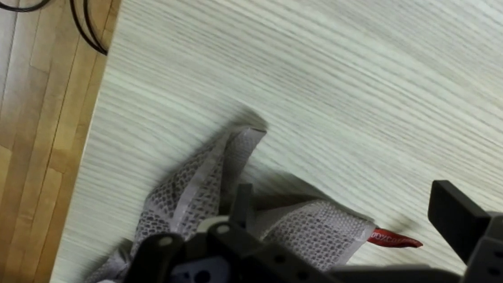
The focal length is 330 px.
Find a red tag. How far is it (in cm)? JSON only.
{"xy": [383, 237], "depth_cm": 25.6}
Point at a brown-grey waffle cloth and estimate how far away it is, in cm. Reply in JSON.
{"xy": [311, 227], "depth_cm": 25.7}
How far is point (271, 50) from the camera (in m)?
0.211
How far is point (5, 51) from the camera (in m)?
0.970
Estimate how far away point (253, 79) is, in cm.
21.9
